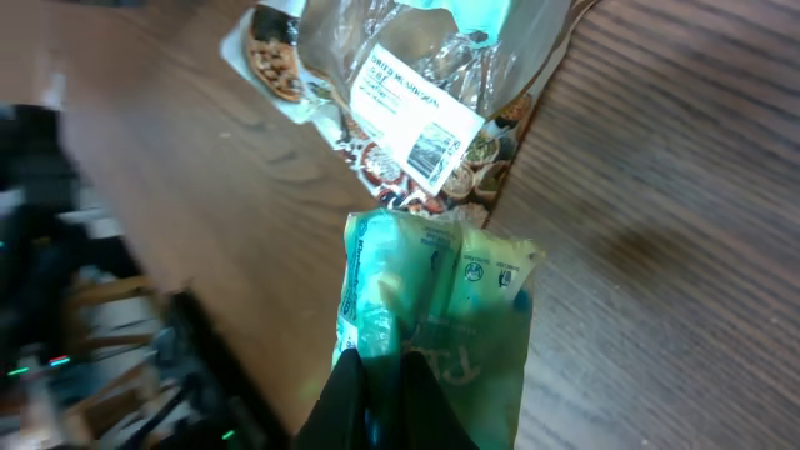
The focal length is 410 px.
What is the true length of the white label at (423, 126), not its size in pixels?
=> ~2.0 inches.
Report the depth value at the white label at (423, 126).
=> ~5.8 inches.
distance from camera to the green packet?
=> ~3.7 inches.
